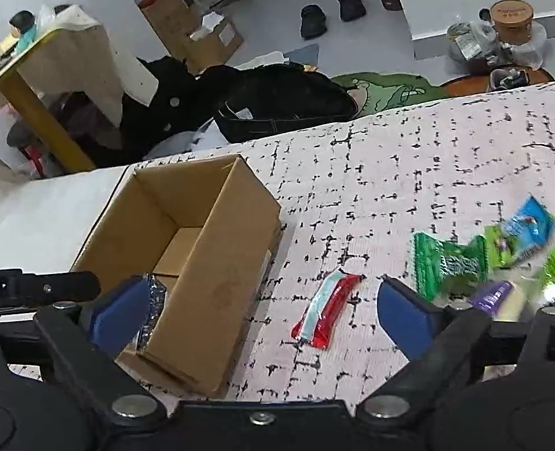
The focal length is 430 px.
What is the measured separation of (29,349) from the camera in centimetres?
7.9

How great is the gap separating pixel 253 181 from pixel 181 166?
0.284 ft

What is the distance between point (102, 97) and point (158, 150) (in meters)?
0.30

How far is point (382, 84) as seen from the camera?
4.366 ft

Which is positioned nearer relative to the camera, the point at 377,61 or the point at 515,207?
the point at 515,207

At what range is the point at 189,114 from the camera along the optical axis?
1.56 metres

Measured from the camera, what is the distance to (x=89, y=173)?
30.44 inches

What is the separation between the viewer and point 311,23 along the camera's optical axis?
1.74m

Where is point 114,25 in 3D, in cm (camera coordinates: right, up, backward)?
(-70.8, 85.2, -161.5)

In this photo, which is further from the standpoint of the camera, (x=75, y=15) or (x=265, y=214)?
(x=75, y=15)

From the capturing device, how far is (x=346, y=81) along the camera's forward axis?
1.44 meters

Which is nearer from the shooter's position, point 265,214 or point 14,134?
point 265,214

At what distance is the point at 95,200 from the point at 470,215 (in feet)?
1.94

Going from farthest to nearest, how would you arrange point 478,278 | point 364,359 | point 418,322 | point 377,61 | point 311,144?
point 377,61 → point 311,144 → point 364,359 → point 478,278 → point 418,322

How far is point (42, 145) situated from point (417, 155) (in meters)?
1.57

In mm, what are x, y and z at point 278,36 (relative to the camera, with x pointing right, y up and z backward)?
(11, 916, -1949)

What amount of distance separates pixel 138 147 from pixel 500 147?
1428 mm

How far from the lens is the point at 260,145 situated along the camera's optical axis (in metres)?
0.56

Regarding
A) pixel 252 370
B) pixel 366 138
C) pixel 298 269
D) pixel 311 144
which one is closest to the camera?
pixel 252 370

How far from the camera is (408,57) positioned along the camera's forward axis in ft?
4.48

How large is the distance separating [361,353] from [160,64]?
151.7cm

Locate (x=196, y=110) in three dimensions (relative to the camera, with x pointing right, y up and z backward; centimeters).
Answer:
(-30.6, 43.3, -156.8)

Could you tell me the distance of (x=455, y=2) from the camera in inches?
44.99
